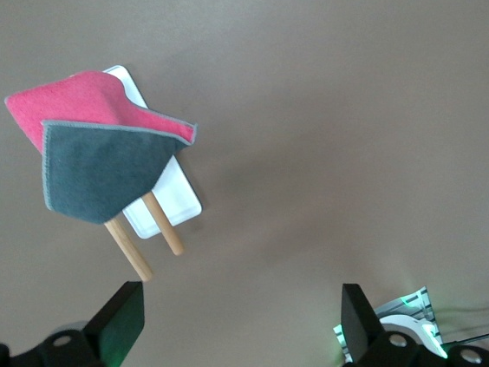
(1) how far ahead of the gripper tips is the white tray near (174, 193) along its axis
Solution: Looks like 13.5in.
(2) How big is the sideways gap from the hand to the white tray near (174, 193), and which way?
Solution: Around 5.0in to the left.
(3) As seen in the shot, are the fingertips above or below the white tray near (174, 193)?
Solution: The fingertips appear below the white tray near (174, 193) in the shot.
